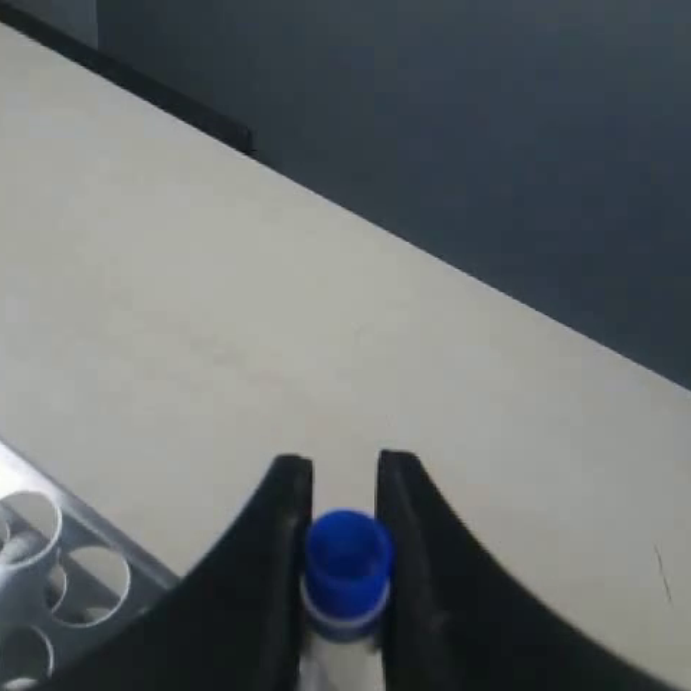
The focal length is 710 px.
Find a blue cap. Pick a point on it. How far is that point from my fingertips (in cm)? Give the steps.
Where the fingertips would meet: pixel (346, 507), depth ≈ 12.0 cm
Blue cap: pixel (349, 547), depth ≈ 9.4 cm
Ahead = object depth − fingertip depth = 9.4 − 12.0 = -2.6 cm
Right of the fingertips ≈ 0.0 cm
Down from the fingertips ≈ -0.1 cm
Total distance = √(ahead² + right² + down²) = √((-2.6)² + 0.0² + (-0.1)²) = 2.6 cm
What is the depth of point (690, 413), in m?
0.426
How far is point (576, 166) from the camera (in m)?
0.731
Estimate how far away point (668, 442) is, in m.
0.405
